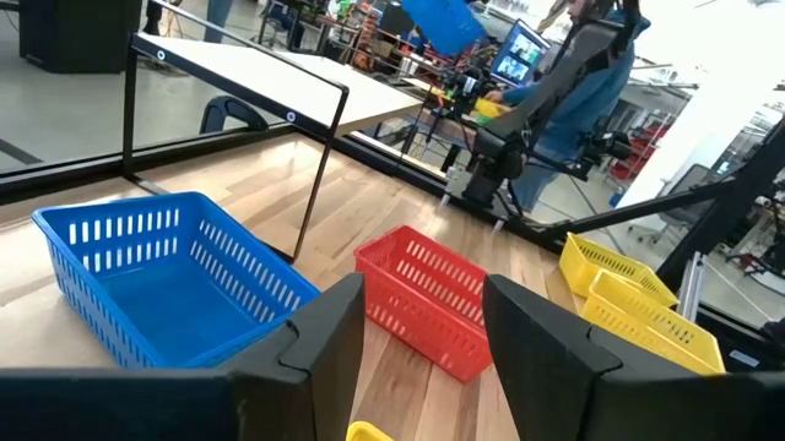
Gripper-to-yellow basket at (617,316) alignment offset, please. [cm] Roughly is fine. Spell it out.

twenty-five centimetres right, twenty-one centimetres down

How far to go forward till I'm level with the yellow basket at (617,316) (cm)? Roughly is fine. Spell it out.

thirty-one centimetres

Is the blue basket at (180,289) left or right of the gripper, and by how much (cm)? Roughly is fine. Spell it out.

eighteen centimetres left

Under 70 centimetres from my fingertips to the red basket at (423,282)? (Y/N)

Y

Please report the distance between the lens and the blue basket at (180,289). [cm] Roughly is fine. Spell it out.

thirty-one centimetres

